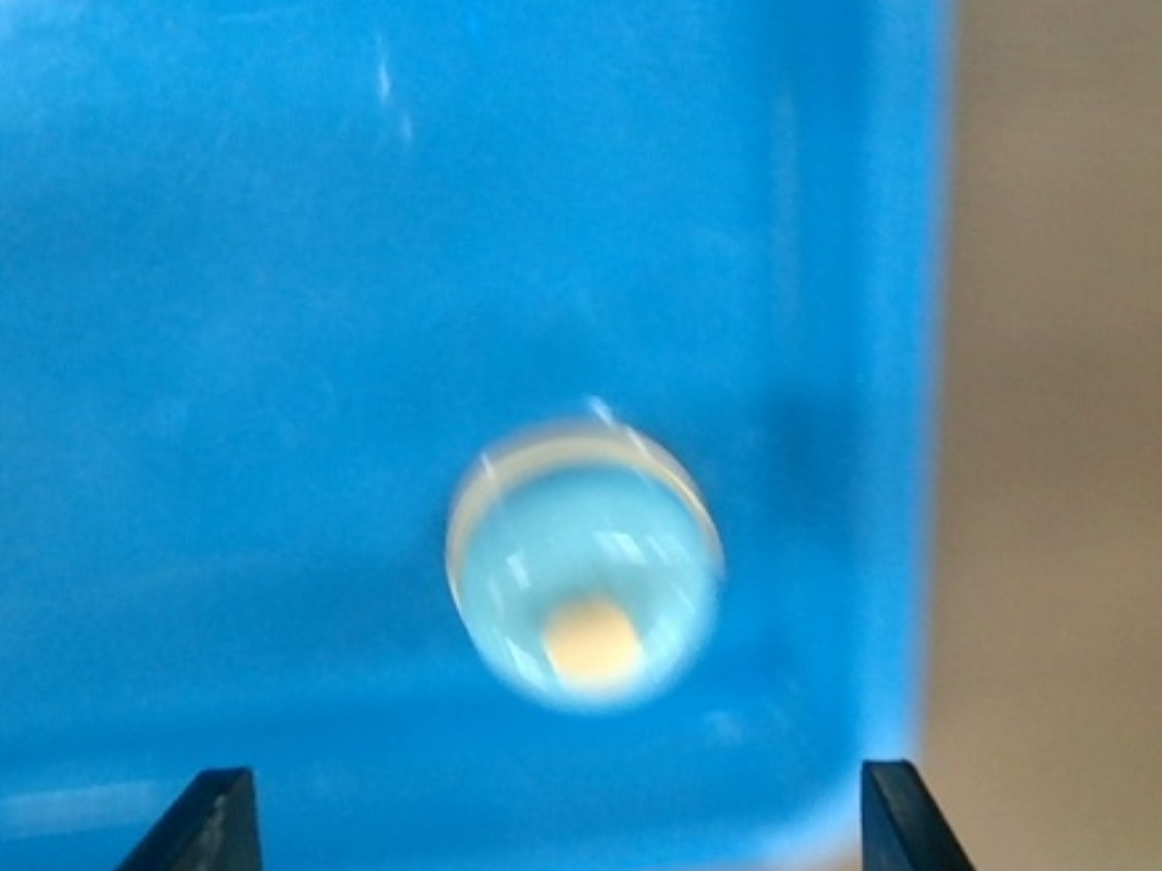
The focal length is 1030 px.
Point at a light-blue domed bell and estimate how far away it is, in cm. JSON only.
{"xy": [579, 566], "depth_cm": 21.8}
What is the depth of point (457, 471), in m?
0.248
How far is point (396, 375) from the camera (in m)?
0.238
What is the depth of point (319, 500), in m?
0.248
